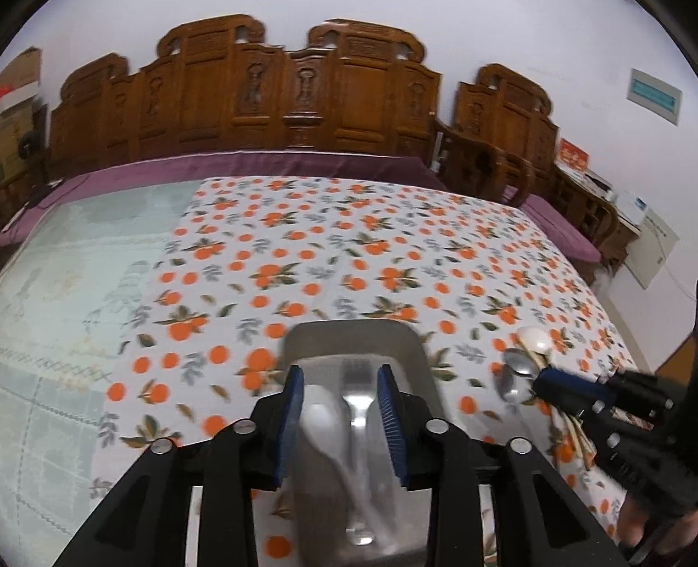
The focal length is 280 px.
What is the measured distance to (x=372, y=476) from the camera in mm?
188

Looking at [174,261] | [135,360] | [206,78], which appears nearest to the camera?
[135,360]

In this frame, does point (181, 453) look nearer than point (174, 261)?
Yes

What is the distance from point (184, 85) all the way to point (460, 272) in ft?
4.357

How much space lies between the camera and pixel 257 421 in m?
0.084

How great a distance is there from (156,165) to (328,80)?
80.5 centimetres

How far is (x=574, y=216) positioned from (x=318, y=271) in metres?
1.481

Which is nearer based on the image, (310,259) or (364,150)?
(310,259)

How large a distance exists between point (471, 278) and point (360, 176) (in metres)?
0.657

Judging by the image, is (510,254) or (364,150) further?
(364,150)

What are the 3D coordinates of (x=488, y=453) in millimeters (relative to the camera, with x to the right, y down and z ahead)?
(44, 52, 68)

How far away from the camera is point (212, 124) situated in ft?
3.231

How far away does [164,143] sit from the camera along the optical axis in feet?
3.181

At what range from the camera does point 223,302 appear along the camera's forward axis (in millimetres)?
303

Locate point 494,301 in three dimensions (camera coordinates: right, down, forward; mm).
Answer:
(215, 23, 377)

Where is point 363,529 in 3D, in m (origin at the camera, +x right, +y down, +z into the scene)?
(0.013, 0.185, 0.153)

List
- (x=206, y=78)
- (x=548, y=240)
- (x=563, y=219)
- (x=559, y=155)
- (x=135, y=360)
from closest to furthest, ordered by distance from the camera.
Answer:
(x=135, y=360) < (x=548, y=240) < (x=206, y=78) < (x=563, y=219) < (x=559, y=155)

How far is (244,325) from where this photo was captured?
0.284 m

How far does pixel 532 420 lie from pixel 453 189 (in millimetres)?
902

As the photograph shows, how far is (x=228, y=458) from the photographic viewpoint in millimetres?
61

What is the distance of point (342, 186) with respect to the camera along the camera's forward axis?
0.575 metres

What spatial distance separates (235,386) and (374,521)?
169 millimetres

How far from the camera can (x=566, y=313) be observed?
390 mm
